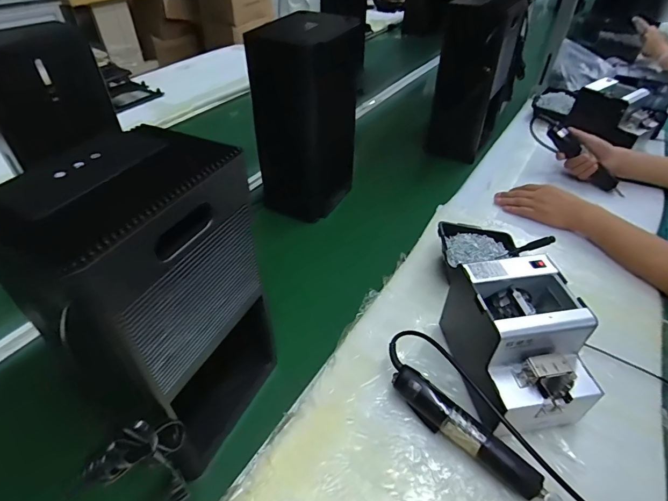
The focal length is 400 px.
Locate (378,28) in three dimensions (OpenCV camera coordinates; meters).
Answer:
(0.239, -1.206, 2.215)

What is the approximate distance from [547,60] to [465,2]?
616 millimetres

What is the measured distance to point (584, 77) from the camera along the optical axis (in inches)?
53.36

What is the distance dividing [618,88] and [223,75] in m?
1.214

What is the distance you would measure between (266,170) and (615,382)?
2.297 feet

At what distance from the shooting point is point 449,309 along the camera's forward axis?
23.19 inches

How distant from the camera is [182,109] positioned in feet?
4.292

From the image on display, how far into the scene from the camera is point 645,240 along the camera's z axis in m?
0.704

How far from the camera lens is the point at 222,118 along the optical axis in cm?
133.9

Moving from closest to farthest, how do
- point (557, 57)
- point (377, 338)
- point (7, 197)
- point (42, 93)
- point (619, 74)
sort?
point (7, 197) → point (377, 338) → point (42, 93) → point (619, 74) → point (557, 57)

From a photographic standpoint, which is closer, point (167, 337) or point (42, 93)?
point (167, 337)

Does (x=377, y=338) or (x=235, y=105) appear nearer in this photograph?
(x=377, y=338)

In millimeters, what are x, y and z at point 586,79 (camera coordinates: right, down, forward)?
(836, -568, 1346)

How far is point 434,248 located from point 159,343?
0.562 meters

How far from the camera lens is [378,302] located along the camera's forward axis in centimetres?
67.5

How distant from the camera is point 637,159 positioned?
889 millimetres

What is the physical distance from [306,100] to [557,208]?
552 mm

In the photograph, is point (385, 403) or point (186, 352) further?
point (385, 403)

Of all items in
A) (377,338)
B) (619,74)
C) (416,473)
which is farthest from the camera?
(619,74)

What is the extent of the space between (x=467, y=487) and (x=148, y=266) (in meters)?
0.427

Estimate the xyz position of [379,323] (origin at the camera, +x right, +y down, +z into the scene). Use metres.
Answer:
(0.072, 0.116, 0.638)

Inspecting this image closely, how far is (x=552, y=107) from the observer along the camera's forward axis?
1.212 m

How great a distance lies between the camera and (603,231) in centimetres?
77.7
